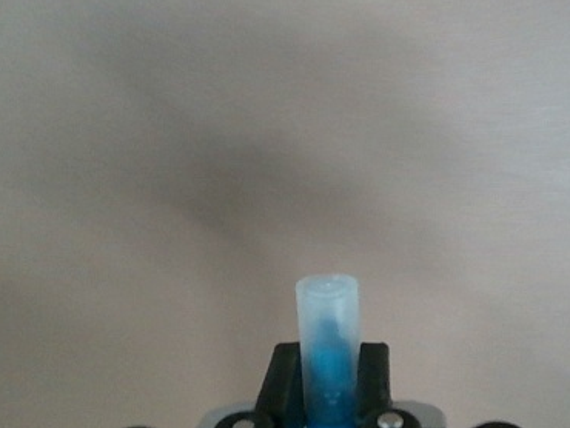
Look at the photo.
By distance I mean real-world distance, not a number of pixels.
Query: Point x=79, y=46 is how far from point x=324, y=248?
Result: Approximately 14.1 centimetres
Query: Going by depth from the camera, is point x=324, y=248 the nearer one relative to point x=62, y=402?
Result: Yes
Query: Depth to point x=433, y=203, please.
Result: Approximately 25.7 centimetres
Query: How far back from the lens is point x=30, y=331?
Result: Approximately 31.0 centimetres
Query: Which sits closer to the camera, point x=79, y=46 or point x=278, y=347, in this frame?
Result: Point x=278, y=347
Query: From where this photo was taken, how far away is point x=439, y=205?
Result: Approximately 25.7 centimetres
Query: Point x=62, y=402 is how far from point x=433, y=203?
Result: Approximately 20.4 centimetres
